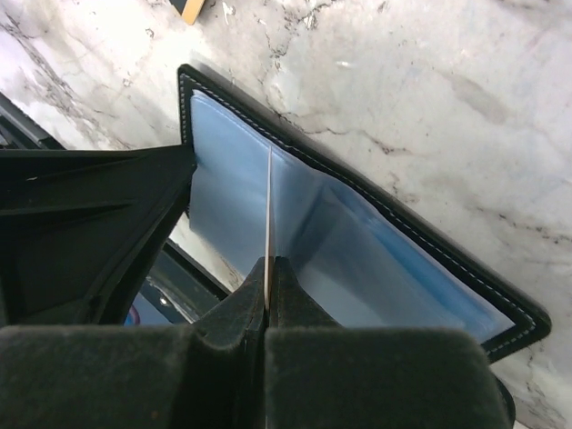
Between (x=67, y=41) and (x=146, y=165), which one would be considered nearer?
(x=146, y=165)

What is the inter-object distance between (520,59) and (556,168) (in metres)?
0.028

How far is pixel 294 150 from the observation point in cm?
13.3

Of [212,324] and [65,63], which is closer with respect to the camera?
[212,324]

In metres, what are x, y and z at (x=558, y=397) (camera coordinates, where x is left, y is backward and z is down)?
(-0.092, -0.118, 0.062)

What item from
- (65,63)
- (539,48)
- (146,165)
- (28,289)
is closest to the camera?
(539,48)

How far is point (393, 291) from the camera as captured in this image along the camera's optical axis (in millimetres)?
135

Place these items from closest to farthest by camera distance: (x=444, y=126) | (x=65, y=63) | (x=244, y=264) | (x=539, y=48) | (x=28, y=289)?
(x=539, y=48)
(x=444, y=126)
(x=28, y=289)
(x=244, y=264)
(x=65, y=63)

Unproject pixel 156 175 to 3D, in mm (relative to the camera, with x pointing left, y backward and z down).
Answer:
(56, -157, -17)

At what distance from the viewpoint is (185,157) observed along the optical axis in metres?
0.165

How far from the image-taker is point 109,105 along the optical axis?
219mm

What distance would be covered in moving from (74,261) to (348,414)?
130mm

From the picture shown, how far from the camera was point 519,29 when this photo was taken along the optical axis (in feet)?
0.250

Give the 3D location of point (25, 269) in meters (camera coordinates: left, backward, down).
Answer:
(0.091, -0.124, 0.019)

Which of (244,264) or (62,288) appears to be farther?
(244,264)

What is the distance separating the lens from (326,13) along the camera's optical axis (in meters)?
0.102

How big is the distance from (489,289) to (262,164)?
0.300 feet

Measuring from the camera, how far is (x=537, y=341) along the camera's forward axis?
0.358ft

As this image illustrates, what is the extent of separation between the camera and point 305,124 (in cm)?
12.8

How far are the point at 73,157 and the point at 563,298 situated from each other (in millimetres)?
175

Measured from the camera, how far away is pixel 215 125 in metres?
0.150

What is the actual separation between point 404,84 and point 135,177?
0.373 ft

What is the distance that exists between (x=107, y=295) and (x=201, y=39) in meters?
0.103
